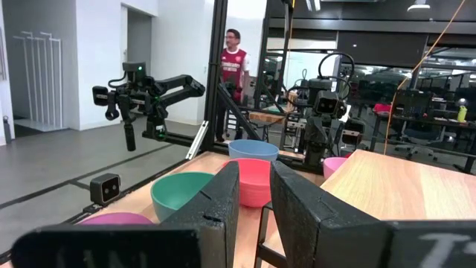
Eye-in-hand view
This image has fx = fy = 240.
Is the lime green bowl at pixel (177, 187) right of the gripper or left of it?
left
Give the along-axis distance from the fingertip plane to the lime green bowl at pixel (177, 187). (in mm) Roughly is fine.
around 304 millimeters
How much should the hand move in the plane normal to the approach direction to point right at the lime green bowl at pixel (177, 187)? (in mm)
124 millimeters to the left, 204 millimeters down
